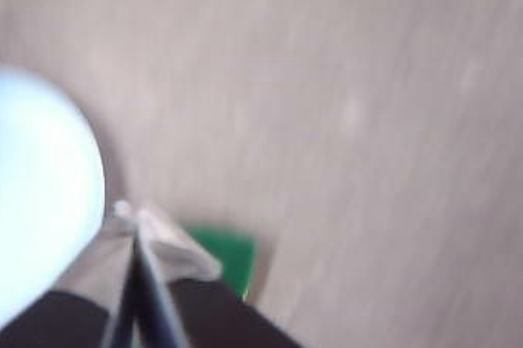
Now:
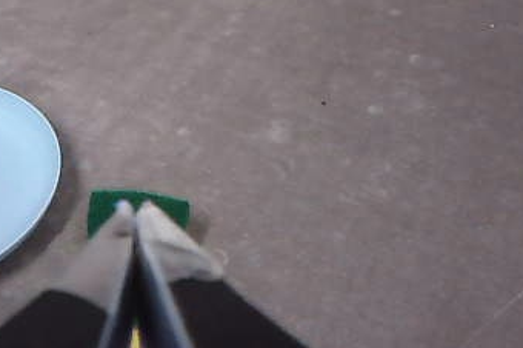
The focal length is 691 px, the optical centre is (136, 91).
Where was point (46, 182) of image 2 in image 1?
[91, 203]
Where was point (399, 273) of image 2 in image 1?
[499, 304]
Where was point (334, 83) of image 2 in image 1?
[419, 43]
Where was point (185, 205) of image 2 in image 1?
[250, 239]
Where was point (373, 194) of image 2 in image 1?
[468, 198]
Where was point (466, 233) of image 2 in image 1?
out of view
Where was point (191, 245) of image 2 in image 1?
on the gripper
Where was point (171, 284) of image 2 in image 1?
on the gripper
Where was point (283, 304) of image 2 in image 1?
out of view
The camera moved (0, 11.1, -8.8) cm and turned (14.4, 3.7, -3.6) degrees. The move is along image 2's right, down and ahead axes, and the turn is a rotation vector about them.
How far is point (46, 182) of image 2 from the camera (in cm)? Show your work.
Same point in image 1: (91, 203)
Lens distortion: small
Corrected for the turn = (91, 203) rotated by (-14.4, -3.7, 3.6) degrees = (27, 390)
Parallax in y = 390 − 182 = 208 px
Pixels from centre = 390 − 91 = 299 px
Depth = (focal length × move down − pixels from centre × move ahead) / parallax = (691 × 11.1 − 299 × (-8.8)) / 208 = (7670.1 − (-2631.2)) / 208 = 10301.3 / 208 = 49.5 cm
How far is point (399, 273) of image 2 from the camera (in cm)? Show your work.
Same point in image 1: (499, 304)
Lens distortion: small
Corrected for the turn = (499, 304) rotated by (-14.4, -3.7, 3.6) degrees = (463, 528)
Parallax in y = 528 − 273 = 255 px
Pixels from centre = 528 − 91 = 437 px
Depth = (focal length × move down − pixels from centre × move ahead) / parallax = (691 × 11.1 − 437 × (-8.8)) / 255 = (7670.1 − (-3845.6)) / 255 = 11515.7 / 255 = 45.2 cm
